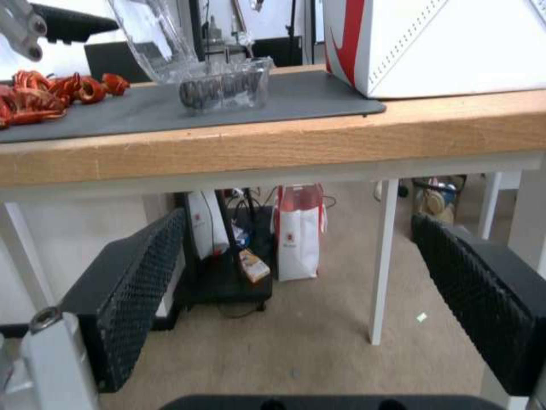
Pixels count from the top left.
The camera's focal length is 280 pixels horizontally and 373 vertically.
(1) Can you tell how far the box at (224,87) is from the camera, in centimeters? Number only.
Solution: 24.9
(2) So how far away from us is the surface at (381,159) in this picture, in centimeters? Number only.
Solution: 20.3
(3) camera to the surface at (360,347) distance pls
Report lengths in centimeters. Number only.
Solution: 100.8
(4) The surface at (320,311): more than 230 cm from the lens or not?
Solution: no
